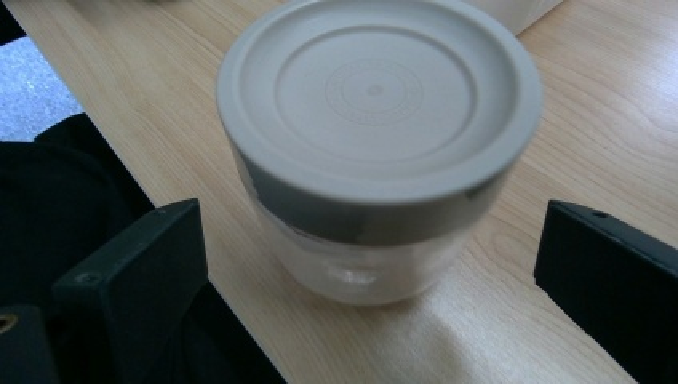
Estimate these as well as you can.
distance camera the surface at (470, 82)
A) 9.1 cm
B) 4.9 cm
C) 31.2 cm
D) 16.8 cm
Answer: A
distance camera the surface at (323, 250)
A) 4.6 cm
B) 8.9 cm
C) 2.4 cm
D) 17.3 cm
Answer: B
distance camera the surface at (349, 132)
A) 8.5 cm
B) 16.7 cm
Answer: A
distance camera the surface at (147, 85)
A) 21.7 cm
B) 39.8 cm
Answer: A
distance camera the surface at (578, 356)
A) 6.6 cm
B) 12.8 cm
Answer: B
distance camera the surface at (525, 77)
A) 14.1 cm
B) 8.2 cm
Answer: B
